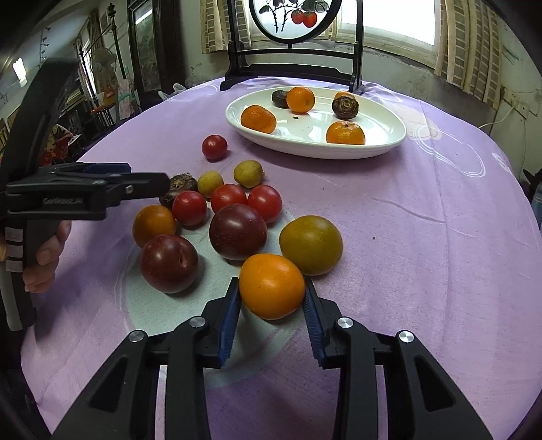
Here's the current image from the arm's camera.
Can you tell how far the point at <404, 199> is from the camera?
About 17.7cm
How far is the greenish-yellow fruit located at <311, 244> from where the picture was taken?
About 11.9cm
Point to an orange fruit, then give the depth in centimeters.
<271, 286>, 9.8cm
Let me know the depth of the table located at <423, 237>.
About 14.9cm
